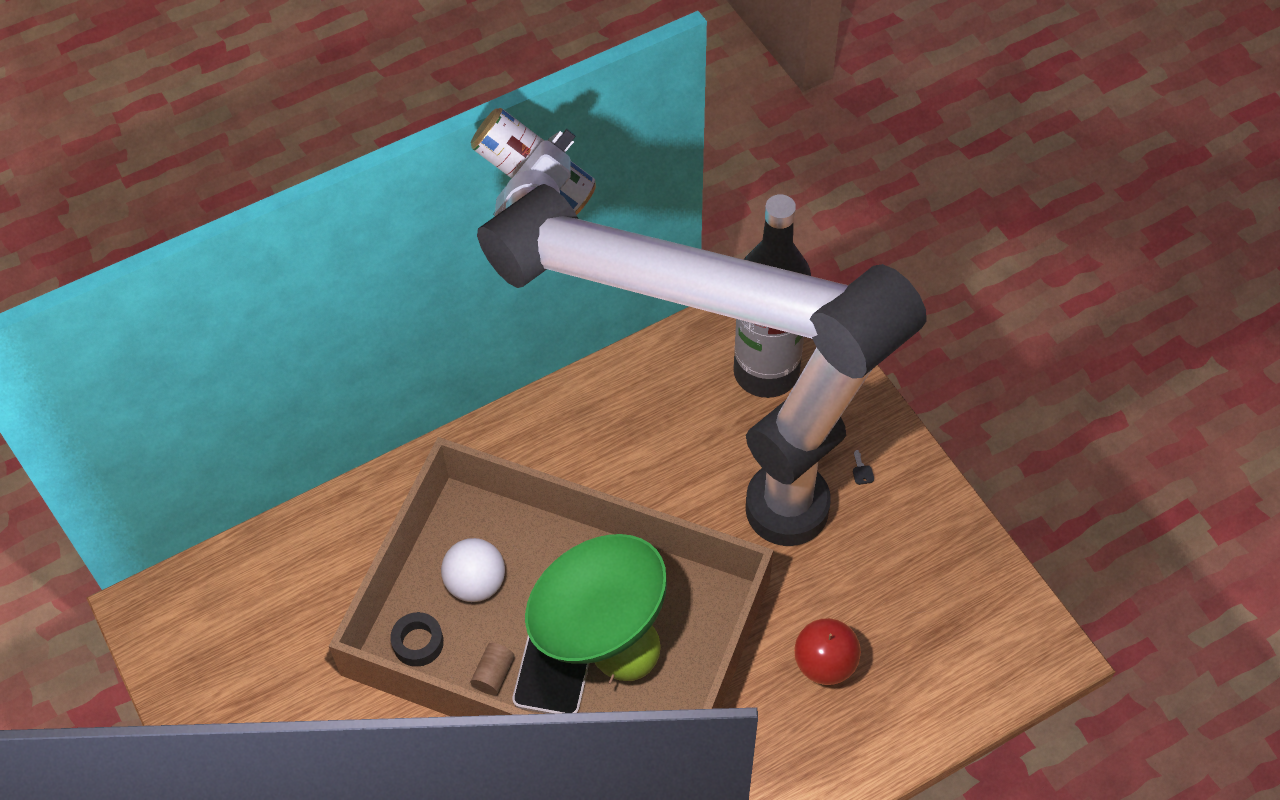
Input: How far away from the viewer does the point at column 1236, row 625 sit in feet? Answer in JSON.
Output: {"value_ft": 8.4}
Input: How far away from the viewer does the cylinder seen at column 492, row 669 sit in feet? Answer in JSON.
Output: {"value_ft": 5.8}
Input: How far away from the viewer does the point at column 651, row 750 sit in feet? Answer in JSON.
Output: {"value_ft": 4.3}
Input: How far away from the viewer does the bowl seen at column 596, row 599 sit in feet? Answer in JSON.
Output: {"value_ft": 5.8}
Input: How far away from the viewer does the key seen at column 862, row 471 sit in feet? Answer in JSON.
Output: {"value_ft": 6.3}
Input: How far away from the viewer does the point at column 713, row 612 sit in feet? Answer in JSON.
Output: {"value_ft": 6.0}
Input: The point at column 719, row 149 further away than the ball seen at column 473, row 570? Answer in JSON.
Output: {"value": true}
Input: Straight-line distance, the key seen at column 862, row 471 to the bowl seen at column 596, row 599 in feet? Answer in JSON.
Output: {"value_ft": 1.1}
